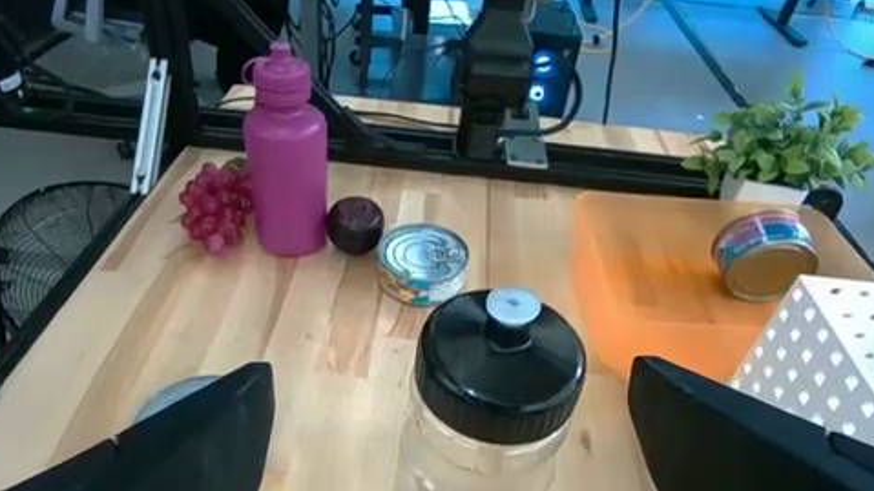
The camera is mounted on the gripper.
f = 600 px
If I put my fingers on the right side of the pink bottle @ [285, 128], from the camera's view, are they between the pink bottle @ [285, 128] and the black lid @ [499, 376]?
yes
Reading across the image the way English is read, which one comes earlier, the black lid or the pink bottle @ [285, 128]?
the pink bottle
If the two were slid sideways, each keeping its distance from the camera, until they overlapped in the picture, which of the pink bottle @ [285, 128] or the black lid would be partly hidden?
the pink bottle
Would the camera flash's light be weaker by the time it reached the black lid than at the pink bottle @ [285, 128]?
no
